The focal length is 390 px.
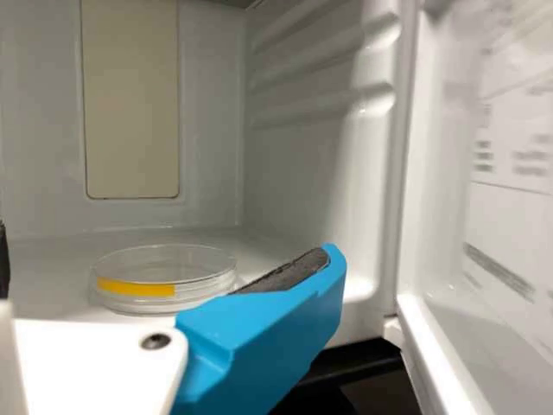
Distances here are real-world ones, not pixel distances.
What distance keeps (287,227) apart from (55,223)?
0.800ft

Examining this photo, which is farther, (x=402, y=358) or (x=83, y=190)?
(x=83, y=190)

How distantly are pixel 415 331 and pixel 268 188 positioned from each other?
229mm

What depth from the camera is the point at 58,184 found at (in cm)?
40.7

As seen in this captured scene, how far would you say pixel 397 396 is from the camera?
0.264 metres

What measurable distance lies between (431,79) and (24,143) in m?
0.379

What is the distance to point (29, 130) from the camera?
1.285 feet

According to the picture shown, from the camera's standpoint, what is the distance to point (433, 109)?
0.769 ft

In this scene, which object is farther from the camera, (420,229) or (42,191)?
(42,191)

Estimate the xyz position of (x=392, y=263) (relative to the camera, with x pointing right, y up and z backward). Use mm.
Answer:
(79, -38, -264)

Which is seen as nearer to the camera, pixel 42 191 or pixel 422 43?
pixel 422 43

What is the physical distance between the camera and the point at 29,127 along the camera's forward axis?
1.284 ft

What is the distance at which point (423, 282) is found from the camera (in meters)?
0.248

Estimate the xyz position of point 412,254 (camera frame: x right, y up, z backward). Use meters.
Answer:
(0.088, -0.031, -0.252)

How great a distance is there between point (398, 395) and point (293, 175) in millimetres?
199

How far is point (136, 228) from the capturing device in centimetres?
43.8

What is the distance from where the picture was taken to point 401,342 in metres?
0.256

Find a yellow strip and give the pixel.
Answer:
(136,287)
